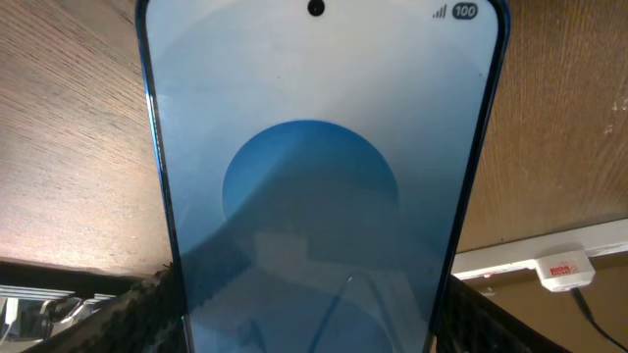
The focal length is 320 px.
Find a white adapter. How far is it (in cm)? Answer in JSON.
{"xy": [565, 271], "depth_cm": 34.4}
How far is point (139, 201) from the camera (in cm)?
21.6
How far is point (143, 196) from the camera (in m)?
0.21
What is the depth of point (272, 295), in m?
0.09
